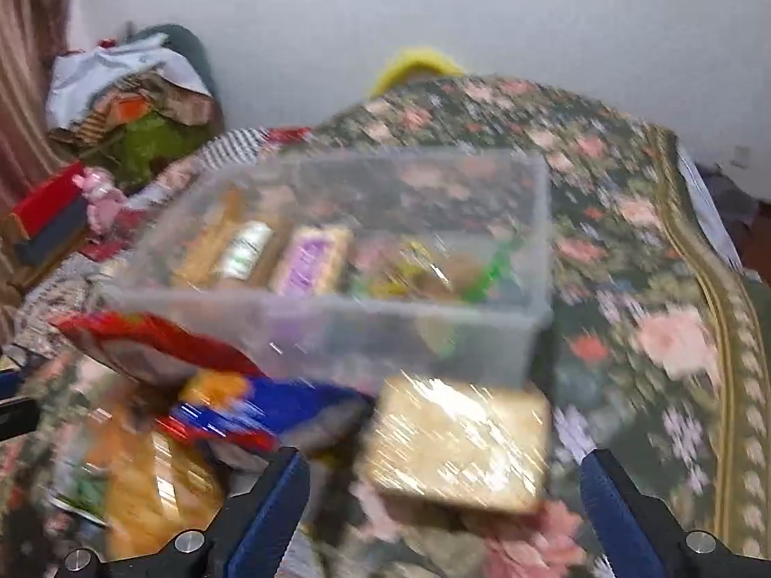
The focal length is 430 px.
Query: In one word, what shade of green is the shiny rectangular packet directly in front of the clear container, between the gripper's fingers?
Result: Gold
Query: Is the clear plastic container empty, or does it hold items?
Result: The clear plastic container holds several items.
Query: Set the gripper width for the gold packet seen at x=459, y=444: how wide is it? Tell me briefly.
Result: The physical width of the gold packet seen at x=459, y=444 comes out to 7.4 centimetres.
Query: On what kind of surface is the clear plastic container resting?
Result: A dark floral fabric cover
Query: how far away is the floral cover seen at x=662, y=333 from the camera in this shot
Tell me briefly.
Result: Measured from the camera, the floral cover seen at x=662, y=333 is 22.7 centimetres away.
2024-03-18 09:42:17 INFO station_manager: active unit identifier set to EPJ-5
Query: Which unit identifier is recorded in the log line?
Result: The recorded unit identifier is EPJ-5.
